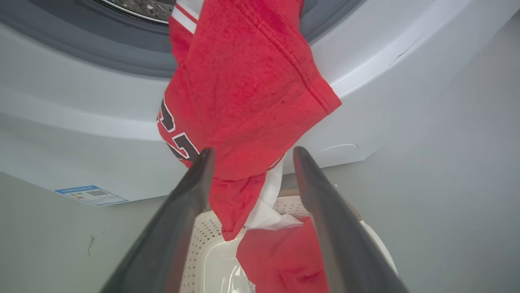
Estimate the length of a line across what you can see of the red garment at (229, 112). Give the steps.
Real size ≈ 16.1 cm
Edges: (164, 140), (320, 75)
Apparent size = sqrt((320 - 164)^2 + (140 - 75)^2) = 169 px
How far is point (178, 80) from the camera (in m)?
0.16
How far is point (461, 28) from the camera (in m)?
0.17
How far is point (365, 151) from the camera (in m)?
0.41
